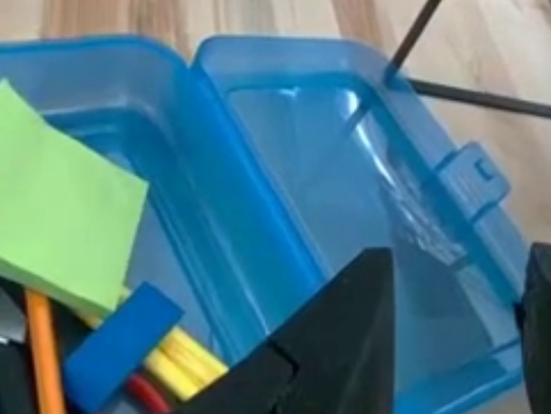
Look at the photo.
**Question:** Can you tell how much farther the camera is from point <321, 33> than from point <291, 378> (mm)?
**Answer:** 409

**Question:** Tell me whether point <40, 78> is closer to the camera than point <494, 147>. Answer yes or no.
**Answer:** Yes.

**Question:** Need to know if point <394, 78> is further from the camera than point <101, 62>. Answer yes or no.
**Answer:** Yes.

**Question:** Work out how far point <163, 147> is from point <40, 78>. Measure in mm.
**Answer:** 63

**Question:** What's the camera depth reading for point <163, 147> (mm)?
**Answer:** 371

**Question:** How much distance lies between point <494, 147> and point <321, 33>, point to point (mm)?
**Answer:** 135

